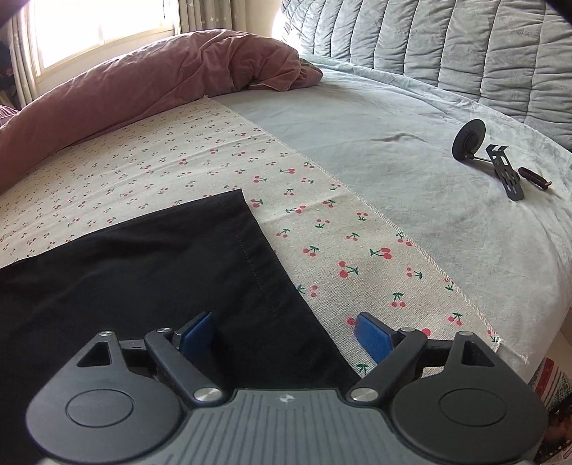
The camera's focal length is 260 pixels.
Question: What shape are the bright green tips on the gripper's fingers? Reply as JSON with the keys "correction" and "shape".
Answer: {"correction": "the tips are blue, not green", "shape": "rounded"}

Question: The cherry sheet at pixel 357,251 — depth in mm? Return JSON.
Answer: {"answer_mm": 197}

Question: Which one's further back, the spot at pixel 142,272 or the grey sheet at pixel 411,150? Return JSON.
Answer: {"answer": "grey sheet"}

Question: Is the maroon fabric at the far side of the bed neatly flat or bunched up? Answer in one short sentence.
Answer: The maroon fabric is bunched up.

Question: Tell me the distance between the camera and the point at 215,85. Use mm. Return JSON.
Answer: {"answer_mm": 627}

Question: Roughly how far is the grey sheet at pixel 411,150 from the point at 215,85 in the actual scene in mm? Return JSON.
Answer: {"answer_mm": 542}

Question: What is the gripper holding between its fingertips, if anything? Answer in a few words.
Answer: nothing visible

